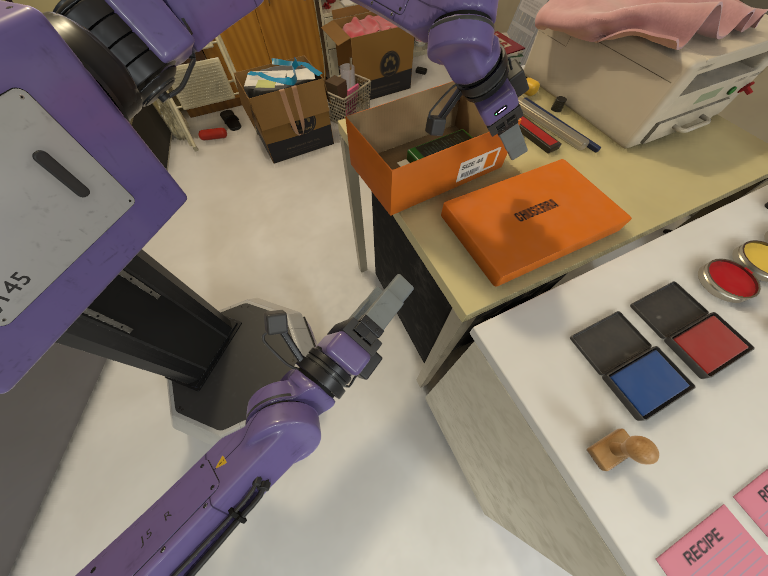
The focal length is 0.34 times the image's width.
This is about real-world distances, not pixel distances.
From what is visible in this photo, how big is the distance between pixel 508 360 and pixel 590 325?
0.166 metres

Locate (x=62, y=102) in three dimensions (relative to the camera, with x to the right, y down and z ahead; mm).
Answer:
(-337, -195, 302)

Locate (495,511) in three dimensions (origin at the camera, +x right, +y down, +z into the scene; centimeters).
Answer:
(31.9, 64.0, 82.5)

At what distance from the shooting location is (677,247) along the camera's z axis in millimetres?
580

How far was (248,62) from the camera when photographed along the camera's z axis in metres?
1.903

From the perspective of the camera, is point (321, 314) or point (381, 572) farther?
point (321, 314)

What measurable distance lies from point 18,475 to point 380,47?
2626mm

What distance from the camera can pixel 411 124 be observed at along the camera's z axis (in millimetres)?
695

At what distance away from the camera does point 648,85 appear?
629mm

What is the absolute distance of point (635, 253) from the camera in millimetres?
573

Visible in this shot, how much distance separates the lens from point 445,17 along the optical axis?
327mm

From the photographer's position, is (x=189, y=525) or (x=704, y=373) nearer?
(x=189, y=525)

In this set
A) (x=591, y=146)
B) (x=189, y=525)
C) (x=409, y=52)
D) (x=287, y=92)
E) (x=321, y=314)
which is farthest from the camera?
(x=409, y=52)

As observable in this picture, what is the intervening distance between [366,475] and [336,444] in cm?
14.9

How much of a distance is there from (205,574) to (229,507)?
1.012 m

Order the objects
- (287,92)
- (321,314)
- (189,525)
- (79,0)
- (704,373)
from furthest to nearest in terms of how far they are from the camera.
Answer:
(287,92) → (321,314) → (704,373) → (79,0) → (189,525)

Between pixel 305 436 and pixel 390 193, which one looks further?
pixel 390 193

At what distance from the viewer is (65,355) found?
104.5 centimetres

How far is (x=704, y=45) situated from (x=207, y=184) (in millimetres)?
2042

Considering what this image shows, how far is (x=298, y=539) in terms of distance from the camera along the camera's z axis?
93.4 cm

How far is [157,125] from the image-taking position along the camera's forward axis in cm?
177.3

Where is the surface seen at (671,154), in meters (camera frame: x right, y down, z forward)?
(0.714, -0.332, 0.716)

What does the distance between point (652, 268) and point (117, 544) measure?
0.852 m
